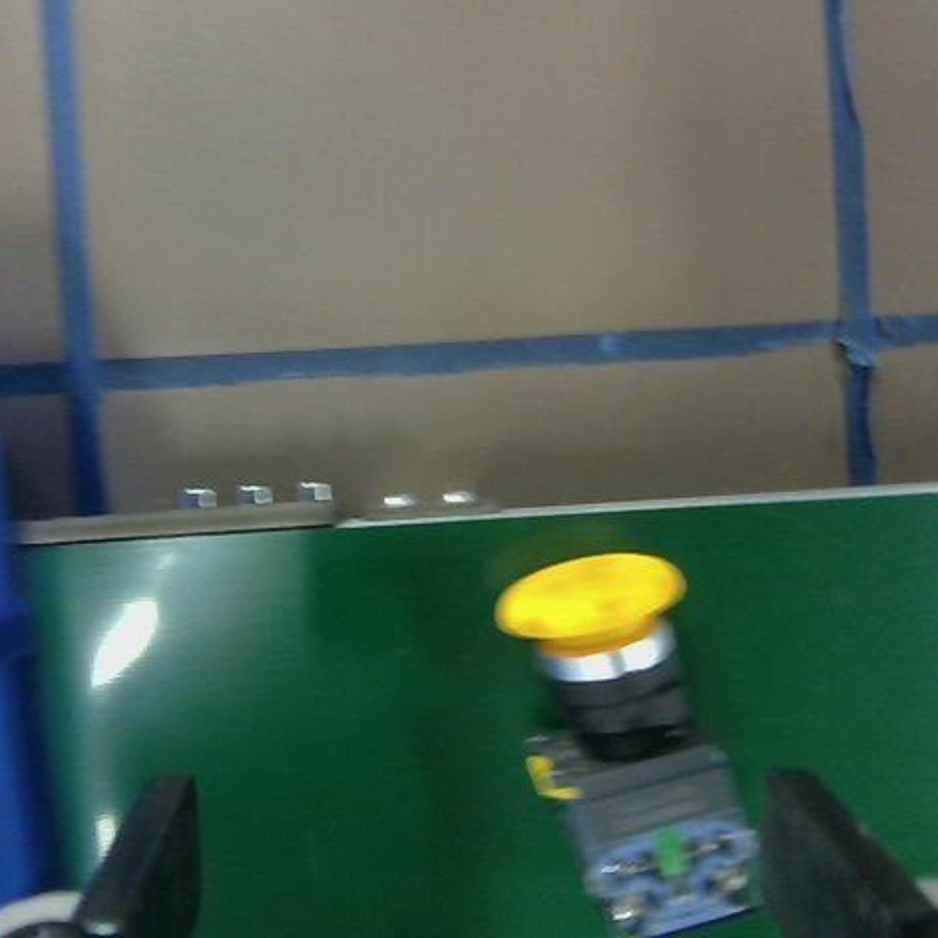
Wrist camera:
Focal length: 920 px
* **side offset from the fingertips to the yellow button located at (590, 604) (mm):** 32 to the right
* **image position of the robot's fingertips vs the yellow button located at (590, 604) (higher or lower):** lower
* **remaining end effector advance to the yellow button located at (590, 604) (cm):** 6
